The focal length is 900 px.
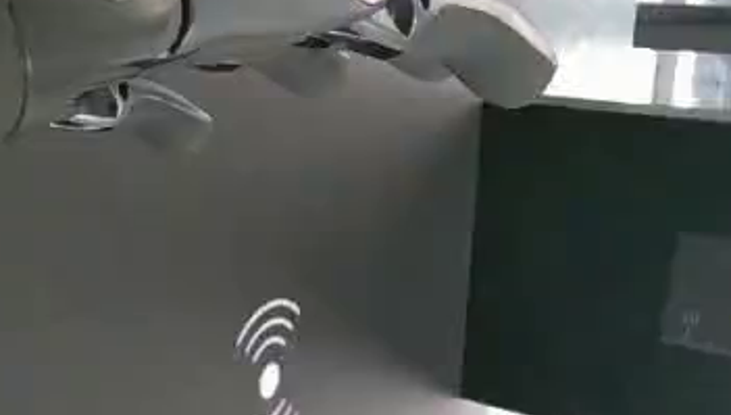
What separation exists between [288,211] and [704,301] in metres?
0.18

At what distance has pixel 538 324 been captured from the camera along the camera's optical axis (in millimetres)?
396

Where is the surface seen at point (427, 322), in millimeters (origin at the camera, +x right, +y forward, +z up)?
(26, 379, -49)

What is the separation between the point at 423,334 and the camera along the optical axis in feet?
1.24

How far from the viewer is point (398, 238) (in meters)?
0.34

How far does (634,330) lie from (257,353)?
0.18 m

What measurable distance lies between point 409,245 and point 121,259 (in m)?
0.16

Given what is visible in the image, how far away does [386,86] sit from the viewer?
320 mm

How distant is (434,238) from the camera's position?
372 millimetres

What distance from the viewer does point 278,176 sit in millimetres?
272

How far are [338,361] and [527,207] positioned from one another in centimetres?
11.9

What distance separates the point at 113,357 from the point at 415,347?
0.589ft

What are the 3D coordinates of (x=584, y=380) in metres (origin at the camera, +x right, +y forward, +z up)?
(0.096, 0.390, -0.076)

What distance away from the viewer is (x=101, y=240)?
0.21 m

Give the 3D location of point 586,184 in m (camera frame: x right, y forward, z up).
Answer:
(0.091, 0.375, 0.009)

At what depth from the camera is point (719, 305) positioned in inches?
14.04

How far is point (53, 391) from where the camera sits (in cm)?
19.7
